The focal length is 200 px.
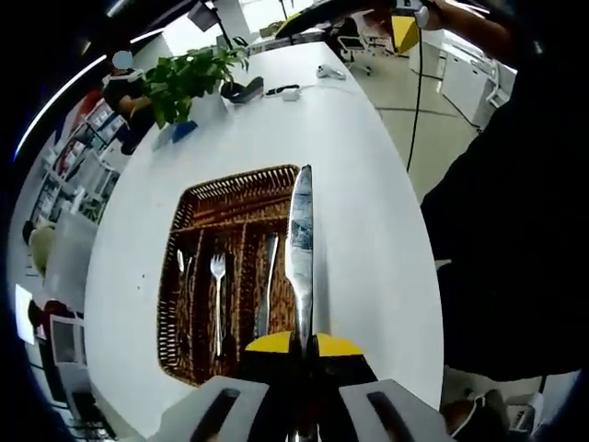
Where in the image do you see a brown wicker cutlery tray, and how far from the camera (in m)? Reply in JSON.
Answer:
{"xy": [204, 208], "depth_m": 0.360}

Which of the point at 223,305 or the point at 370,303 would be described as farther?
the point at 223,305

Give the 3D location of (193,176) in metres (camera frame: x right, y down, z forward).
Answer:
(-0.294, -0.165, 0.425)

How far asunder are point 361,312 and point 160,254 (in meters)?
0.42

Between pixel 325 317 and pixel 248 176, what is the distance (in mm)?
260

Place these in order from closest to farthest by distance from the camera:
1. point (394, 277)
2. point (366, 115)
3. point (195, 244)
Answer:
point (394, 277), point (195, 244), point (366, 115)

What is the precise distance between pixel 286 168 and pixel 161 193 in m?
0.41

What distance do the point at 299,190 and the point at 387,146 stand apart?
1.006 feet

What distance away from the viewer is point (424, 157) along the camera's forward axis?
121.4cm

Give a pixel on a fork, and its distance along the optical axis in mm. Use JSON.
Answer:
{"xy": [218, 276], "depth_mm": 285}

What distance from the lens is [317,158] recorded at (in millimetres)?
366

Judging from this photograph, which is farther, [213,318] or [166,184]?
[166,184]

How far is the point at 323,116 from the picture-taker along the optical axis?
42.6 cm

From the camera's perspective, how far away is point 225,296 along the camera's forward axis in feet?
0.92

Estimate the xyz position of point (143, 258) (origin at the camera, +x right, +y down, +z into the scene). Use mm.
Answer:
(-410, 46, 359)

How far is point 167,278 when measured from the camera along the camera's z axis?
27.8 cm

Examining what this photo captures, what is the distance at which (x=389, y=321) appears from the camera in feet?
0.77

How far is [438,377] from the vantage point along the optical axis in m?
0.18

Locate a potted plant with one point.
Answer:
[188,78]

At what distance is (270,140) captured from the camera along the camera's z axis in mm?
417

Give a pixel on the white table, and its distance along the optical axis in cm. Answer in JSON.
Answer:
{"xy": [368, 184], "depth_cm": 32.3}

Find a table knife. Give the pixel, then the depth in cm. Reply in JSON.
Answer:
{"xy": [300, 249], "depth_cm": 13.6}
